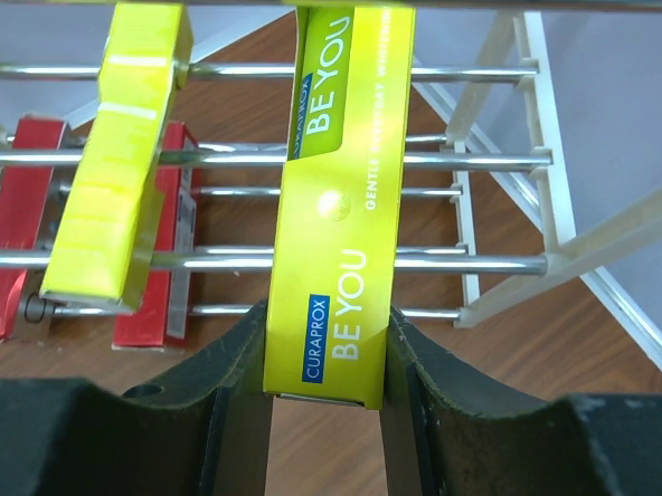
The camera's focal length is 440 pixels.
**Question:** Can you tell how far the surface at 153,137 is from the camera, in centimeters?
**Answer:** about 19.5 cm

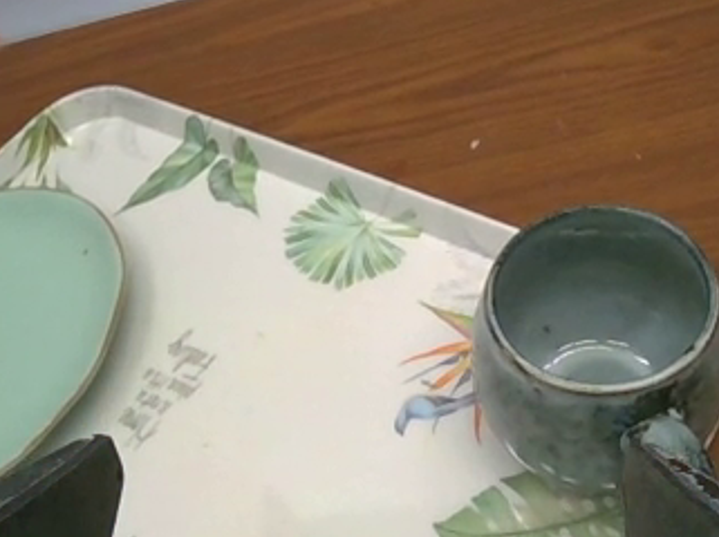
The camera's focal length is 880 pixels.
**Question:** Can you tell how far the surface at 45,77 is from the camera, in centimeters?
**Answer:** about 62.7 cm

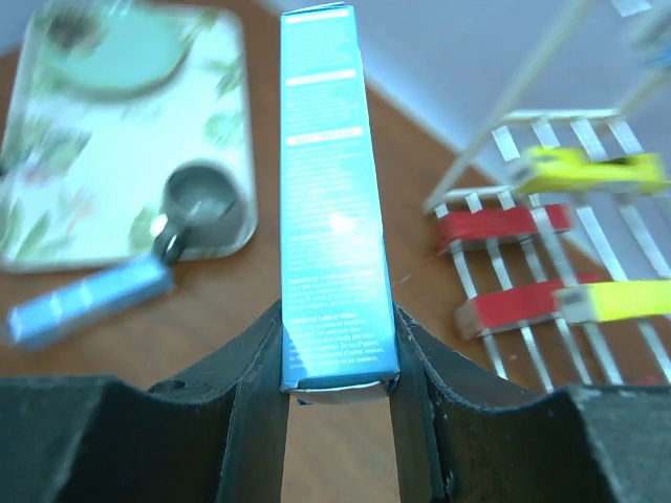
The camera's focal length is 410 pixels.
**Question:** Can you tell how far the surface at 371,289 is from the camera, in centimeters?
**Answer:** about 12.2 cm

